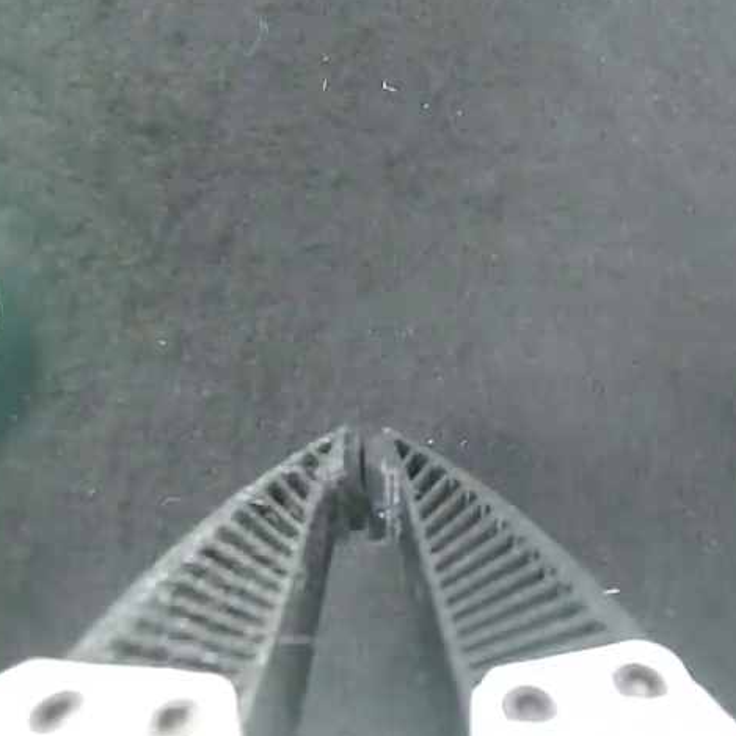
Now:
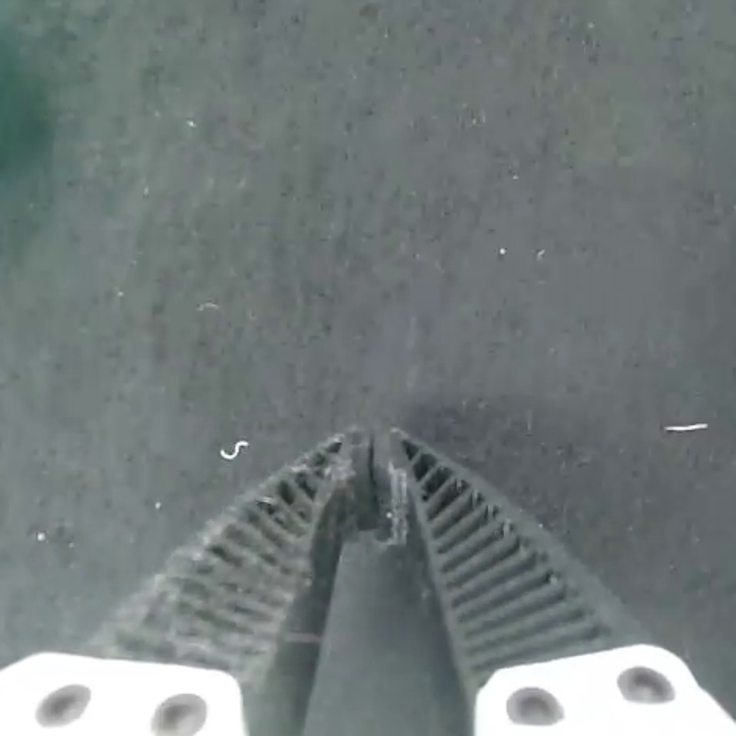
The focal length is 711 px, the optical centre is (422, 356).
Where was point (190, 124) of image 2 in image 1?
[161, 343]
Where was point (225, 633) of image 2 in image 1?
moved
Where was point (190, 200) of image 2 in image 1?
[158, 406]
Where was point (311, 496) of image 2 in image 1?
moved
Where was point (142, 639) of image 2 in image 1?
on the gripper
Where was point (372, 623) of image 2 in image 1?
out of view
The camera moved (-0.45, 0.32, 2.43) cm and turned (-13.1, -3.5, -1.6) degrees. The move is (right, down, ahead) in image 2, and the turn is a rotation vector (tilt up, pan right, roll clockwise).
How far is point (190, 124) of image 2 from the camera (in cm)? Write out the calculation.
In image 1: (161, 343)
Lens distortion: small
Corrected for the turn = (161, 343) rotated by (13.1, 3.5, 1.6) degrees = (205, 172)
Shift in y = 172 - 124 = 48 px
Pixels from centre = 172 - 356 = -184 px
Depth = (focal length * move down - pixels from centre * move ahead) / shift = (711 * 0.32 - (-184) * 2.43) / 48 = (227.52 - (-447.12)) / 48 = 674.64 / 48 = 14.1 cm
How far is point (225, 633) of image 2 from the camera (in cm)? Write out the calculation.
In image 1: it moved, so can't triangulate
Estimated depth: about 8.4 cm
